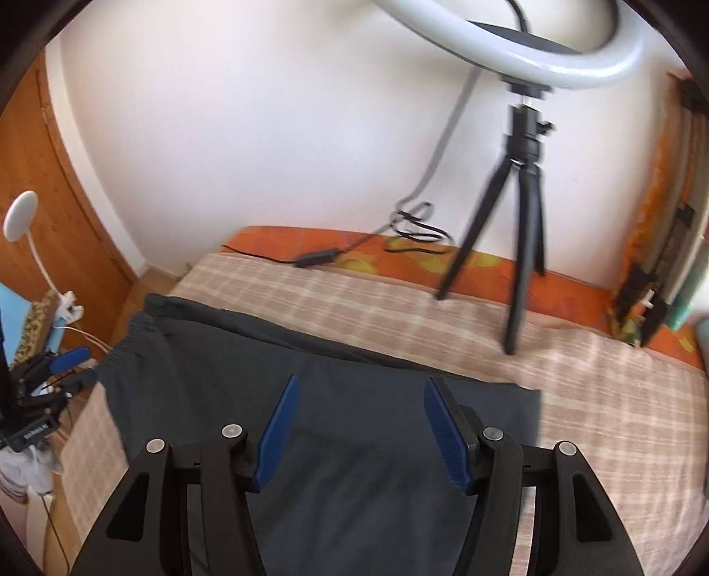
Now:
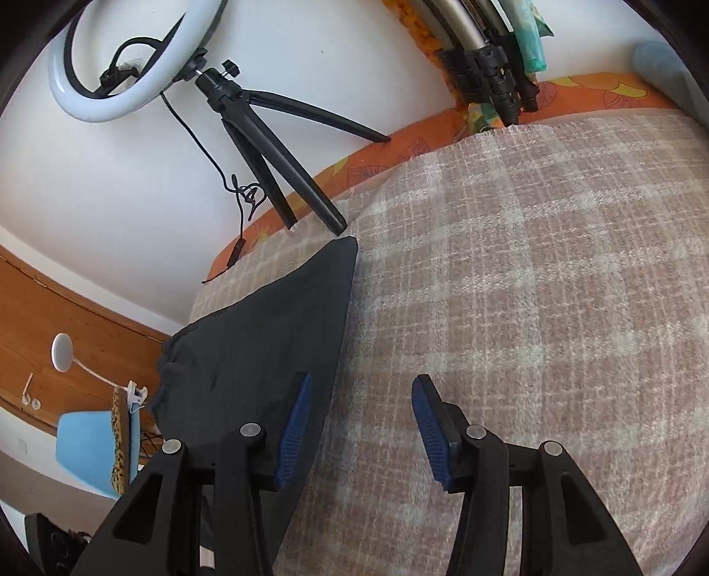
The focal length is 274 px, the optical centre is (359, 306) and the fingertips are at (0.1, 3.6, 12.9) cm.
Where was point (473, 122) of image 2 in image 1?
[626, 332]
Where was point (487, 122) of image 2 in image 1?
[633, 340]
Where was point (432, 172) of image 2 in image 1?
[592, 352]
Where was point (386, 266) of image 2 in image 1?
[551, 412]
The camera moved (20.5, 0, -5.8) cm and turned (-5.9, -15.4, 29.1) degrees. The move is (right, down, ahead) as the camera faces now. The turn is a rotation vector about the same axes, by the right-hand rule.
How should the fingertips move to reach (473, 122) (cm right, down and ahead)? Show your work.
Same point in image 1: (626, 332)
Lens distortion: too large to triangulate
Depth by eye ≈ 15.7 cm
Right of the camera ≈ 8.6 cm
Down from the camera ≈ -13.8 cm
From the fingertips = (right, down, depth) - fingertips = (8.6, -13.8, 15.7) - (0.1, 3.6, 12.9) = (8.5, -17.4, 2.8) cm
Between the fingers? no
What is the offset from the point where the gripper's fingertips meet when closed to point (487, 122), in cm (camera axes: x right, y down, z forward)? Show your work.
Same point in image 1: (633, 340)
Lens distortion: too large to triangulate
Depth by eye ≈ 14.7 cm
Right of the camera ≈ 9.2 cm
Down from the camera ≈ -13.2 cm
From the fingertips = (right, down, depth) - fingertips = (9.2, -13.2, 14.7) - (0.1, 3.6, 12.9) = (9.1, -16.8, 1.8) cm
Between the fingers? no
